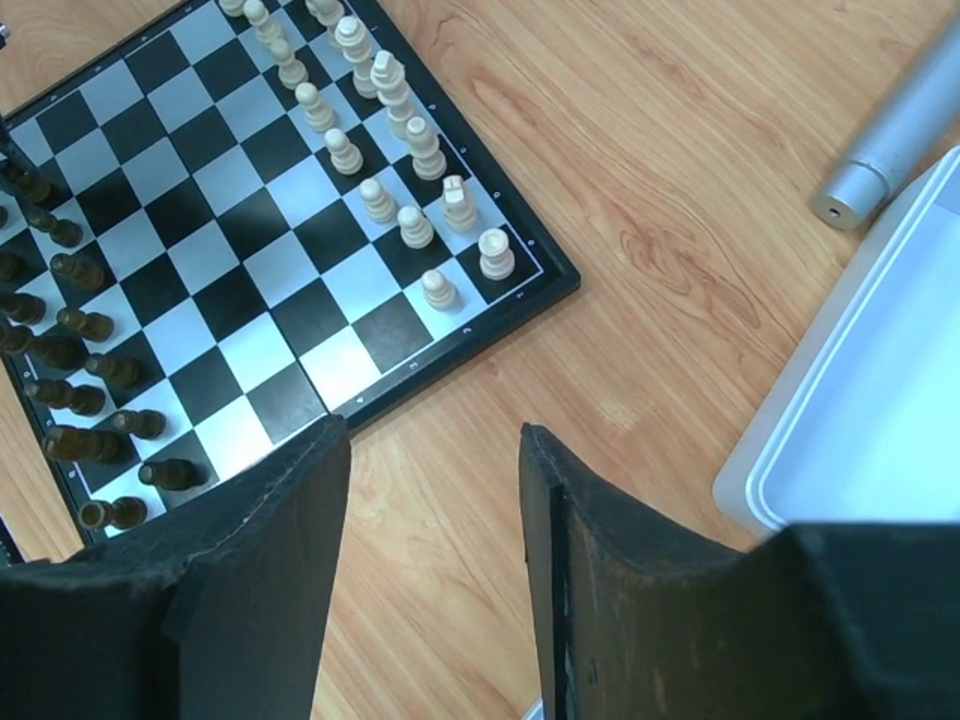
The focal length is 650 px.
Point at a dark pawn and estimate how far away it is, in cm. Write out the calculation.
Position in the image: (54, 393)
Opposite edges: (24, 387), (103, 404)
Apparent span = √((103 − 24)² + (404 − 387)²) = 81 px
Real span ≈ 4.0 cm
Depth = focal length × real span ÷ apparent span = 650 × 4.0 ÷ 81 = 32.1 cm
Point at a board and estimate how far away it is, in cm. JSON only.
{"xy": [279, 329], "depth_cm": 33.3}
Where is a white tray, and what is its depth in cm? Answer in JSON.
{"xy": [924, 423], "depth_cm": 29.9}
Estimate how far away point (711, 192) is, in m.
0.336
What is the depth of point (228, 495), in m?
0.097
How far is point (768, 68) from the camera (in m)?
0.346
